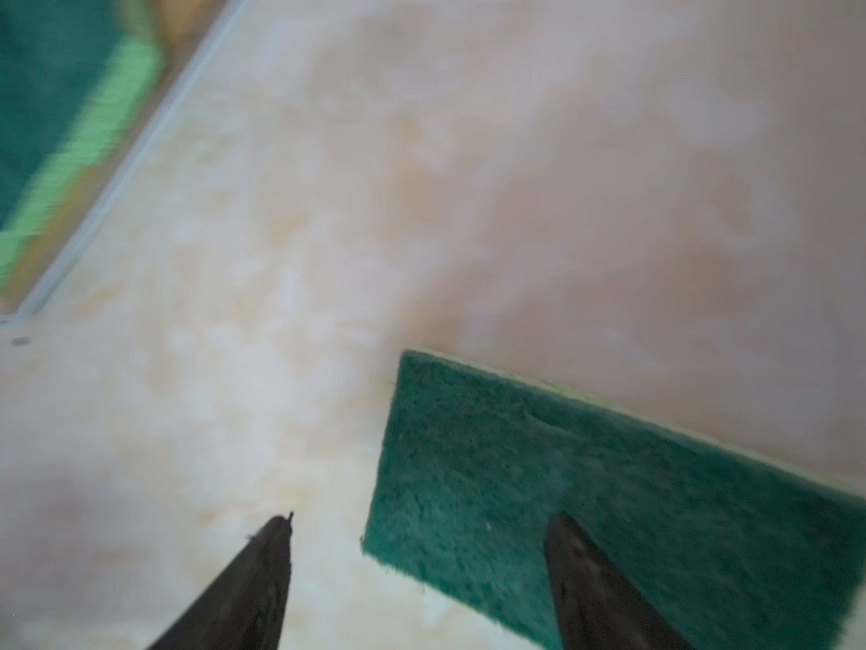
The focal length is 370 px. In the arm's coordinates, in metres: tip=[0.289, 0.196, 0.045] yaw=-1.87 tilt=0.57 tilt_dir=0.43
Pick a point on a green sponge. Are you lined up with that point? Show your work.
Green sponge: at (741, 544)
Spot straight below the gripper: (451, 489)
Error right in the image ≈ 0.077 m
Error up in the image ≈ 0.000 m
Image right, in the arm's axes = (cos(yaw), sin(yaw)) = (cos(-1.87), sin(-1.87)) = (-0.295, -0.956)
Image up, in the arm's axes = (-sin(yaw), cos(yaw)) = (0.956, -0.295)
Move = error right × image right + error up × image up = 0.077 × (-0.295, -0.956) + 0.000 × (0.956, -0.295) = (-0.023, -0.074) m
Target = tip + move = (0.289, 0.196) + (-0.023, -0.074) = (0.266, 0.122) m
Distance to move = √((-0.023)² + (-0.074)²) = 0.077 m
Lined up (within 0.02 m)? 0.077 ≥ 0.02, so no
